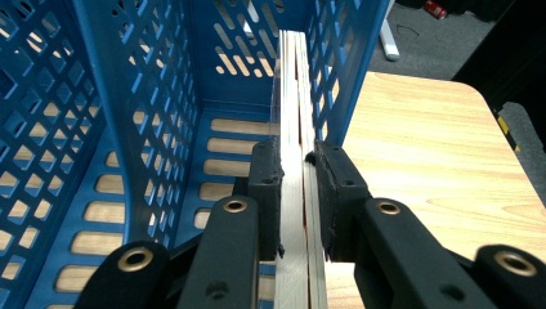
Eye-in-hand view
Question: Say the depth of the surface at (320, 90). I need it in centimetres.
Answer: The surface at (320, 90) sits about 13.1 centimetres away.

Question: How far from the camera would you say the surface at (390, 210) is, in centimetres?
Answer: Close to 7.1 centimetres.

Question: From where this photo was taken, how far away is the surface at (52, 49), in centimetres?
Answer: Estimated at 17.7 centimetres.

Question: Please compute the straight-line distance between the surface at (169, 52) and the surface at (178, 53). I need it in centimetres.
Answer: roughly 1.9 centimetres

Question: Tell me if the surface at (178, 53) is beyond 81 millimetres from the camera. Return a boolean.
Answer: True

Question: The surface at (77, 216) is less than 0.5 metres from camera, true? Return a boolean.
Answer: True

